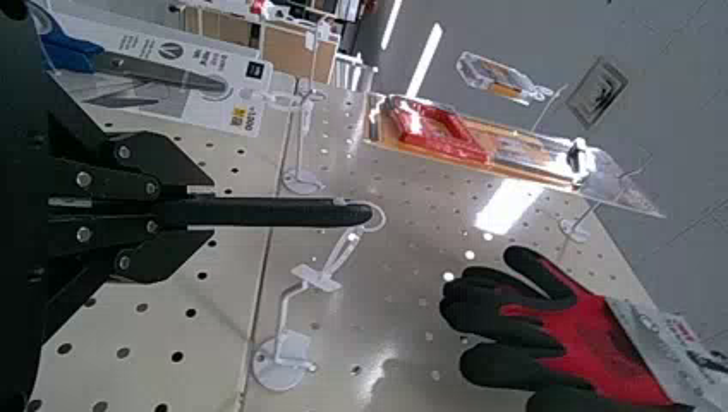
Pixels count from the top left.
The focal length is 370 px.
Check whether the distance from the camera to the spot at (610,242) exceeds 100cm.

no

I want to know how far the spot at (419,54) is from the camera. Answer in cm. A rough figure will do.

I'd say 281cm.

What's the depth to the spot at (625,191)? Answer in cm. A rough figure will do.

Estimated at 35cm.

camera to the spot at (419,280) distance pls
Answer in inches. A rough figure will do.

Maybe 12in.

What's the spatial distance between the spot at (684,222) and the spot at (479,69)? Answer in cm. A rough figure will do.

~148cm

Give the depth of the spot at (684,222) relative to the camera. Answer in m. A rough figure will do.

Approximately 1.41m.

